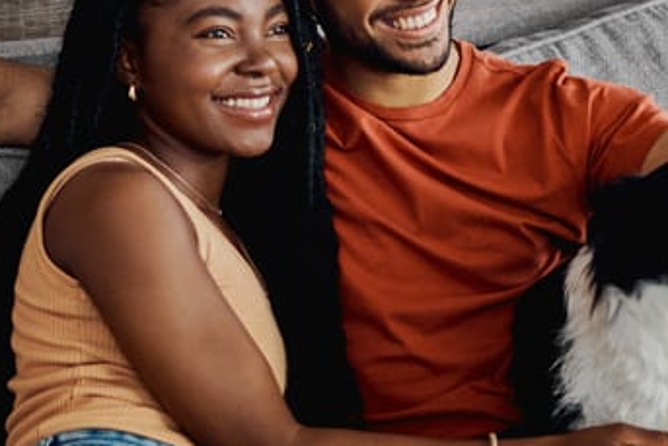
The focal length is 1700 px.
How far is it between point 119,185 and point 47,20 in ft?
2.87

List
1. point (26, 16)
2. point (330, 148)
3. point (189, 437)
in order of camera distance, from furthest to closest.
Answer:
point (26, 16), point (330, 148), point (189, 437)

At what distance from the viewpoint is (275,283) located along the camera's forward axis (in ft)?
6.45

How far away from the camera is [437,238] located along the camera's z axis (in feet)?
6.76

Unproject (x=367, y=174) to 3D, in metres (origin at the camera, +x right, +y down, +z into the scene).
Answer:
(0.04, -0.06, 2.07)

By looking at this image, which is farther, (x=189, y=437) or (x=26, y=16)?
(x=26, y=16)

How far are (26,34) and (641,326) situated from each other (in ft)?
3.58

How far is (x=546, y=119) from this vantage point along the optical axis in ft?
6.90

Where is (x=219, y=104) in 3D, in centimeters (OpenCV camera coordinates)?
(-13, -13, 186)

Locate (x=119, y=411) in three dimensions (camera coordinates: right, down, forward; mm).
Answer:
(-217, 191, 1741)

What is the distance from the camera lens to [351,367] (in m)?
2.03

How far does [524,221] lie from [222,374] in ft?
1.75

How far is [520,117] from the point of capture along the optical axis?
2126 mm

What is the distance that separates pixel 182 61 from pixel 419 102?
0.37 metres

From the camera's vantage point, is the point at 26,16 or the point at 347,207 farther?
the point at 26,16

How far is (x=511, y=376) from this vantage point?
205 centimetres

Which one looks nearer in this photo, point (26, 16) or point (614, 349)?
point (614, 349)

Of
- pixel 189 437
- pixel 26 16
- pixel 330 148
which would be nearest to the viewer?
pixel 189 437

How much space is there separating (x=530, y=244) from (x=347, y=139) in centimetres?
26

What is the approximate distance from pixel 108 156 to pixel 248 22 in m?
0.22

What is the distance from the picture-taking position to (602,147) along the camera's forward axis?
2.08m

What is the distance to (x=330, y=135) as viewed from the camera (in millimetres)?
2087

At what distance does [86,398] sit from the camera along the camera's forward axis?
1.75m
